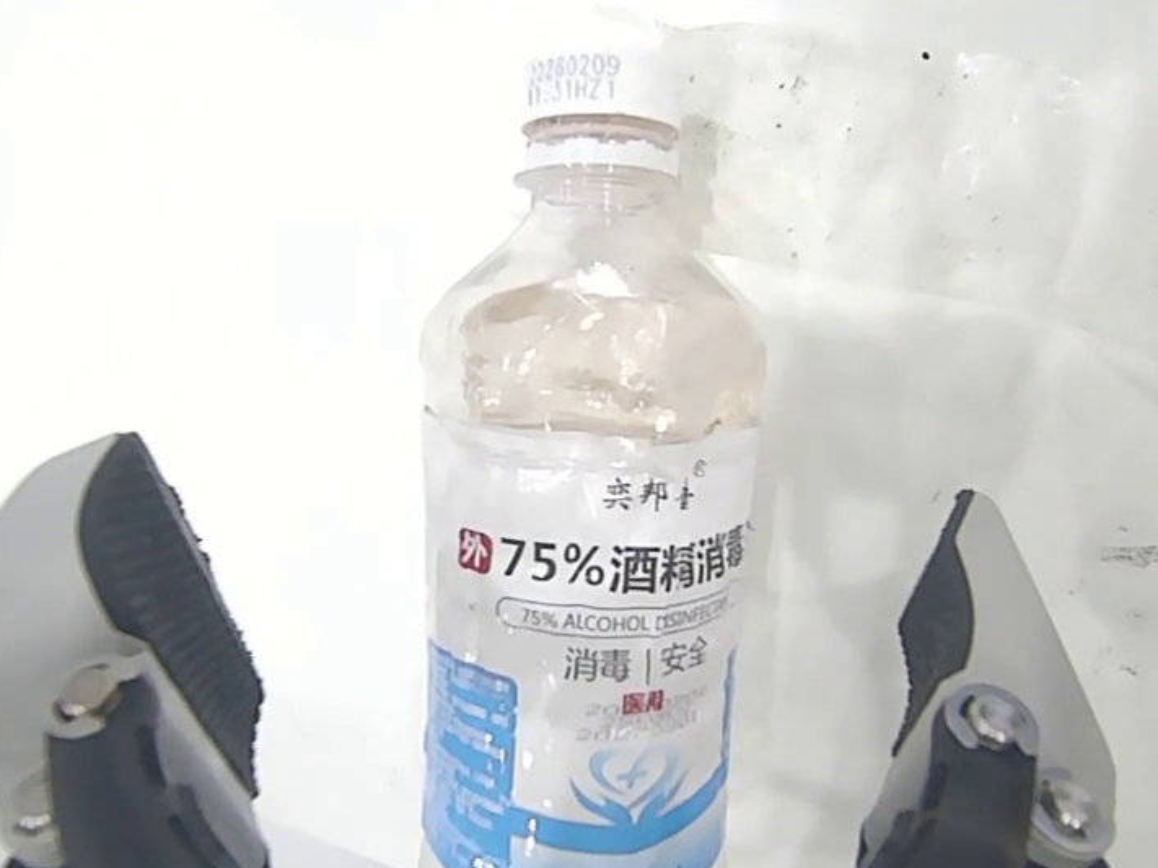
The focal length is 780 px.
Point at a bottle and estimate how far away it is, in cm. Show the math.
Position in the image: (592, 373)
Opposite edges: (426, 507), (749, 508)
Size in pixels = √((749 − 426)² + (508 − 507)²) = 323 px
Actual size ≈ 5.7 cm
Distance = focal length × actual size ÷ size in pixels = 780 × 5.7 ÷ 323 = 13.8 cm
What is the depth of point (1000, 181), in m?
0.155
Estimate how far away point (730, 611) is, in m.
0.140
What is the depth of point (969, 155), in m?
0.155
